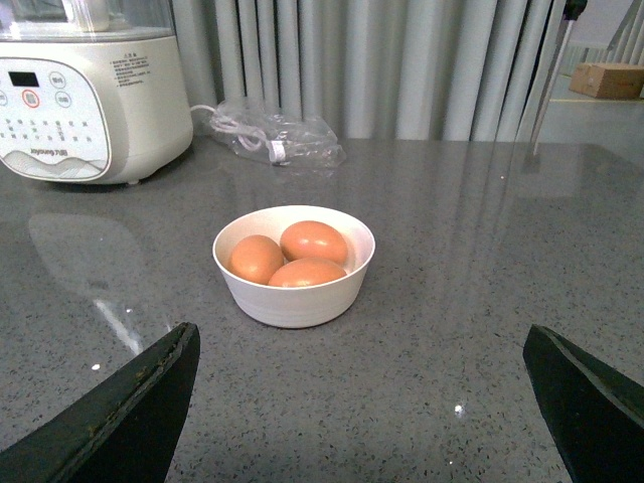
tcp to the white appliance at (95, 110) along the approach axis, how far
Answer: 0.360 metres
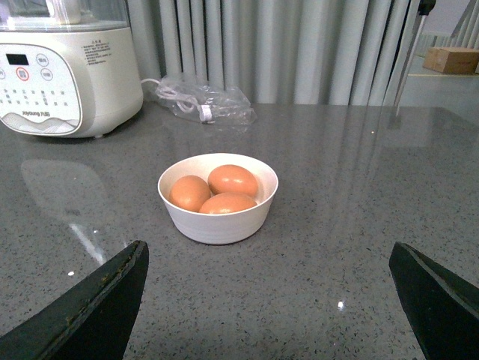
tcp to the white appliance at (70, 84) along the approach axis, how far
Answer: 0.360 metres
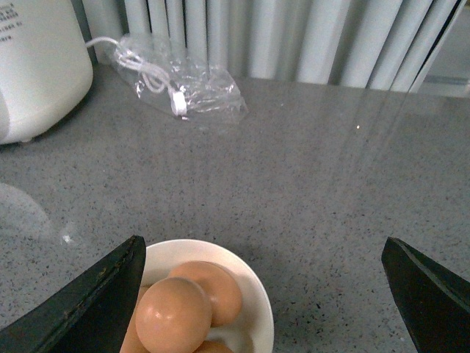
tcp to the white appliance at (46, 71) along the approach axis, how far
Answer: 0.261 metres
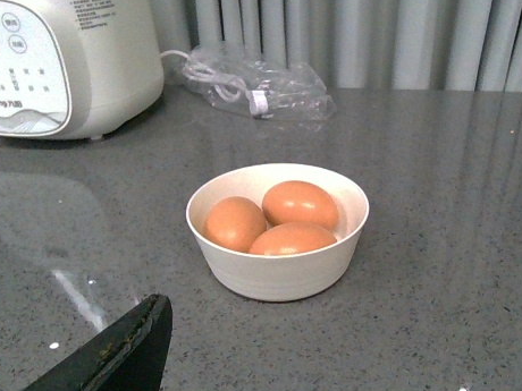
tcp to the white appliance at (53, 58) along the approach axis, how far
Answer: 0.359 metres
